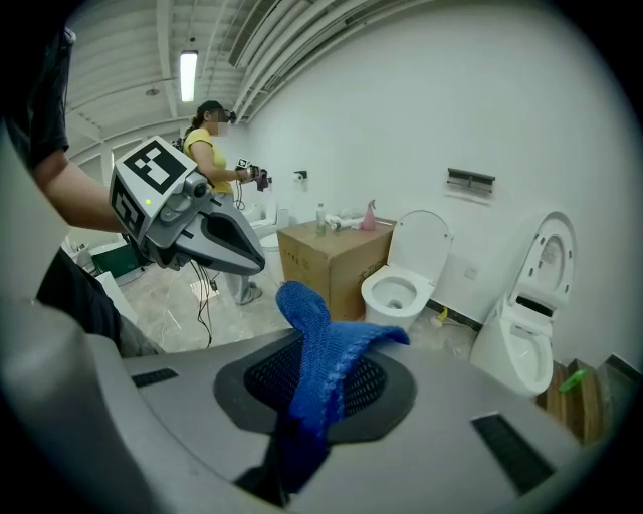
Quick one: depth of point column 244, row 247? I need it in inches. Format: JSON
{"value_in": 7.2}

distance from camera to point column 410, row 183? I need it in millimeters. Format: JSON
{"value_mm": 992}

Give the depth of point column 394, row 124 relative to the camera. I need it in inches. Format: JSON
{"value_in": 35.1}

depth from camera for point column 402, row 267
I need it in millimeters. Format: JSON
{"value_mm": 971}

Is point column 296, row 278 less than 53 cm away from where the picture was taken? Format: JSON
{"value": false}

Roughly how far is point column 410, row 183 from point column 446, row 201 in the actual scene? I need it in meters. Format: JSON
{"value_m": 0.298}

